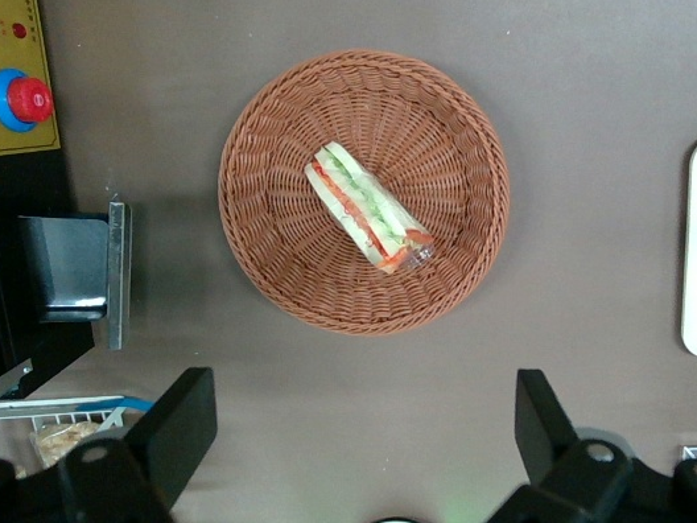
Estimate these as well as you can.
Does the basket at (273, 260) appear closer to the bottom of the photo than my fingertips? No.
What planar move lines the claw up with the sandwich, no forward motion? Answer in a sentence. I'd say 2.3 cm left and 0.2 cm up.
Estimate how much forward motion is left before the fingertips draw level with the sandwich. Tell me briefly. 31.7 cm forward.
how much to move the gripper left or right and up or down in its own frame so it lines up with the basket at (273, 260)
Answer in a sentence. Move 13.1 cm left and 6.5 cm down.
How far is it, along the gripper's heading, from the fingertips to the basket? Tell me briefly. Close to 39.0 cm.
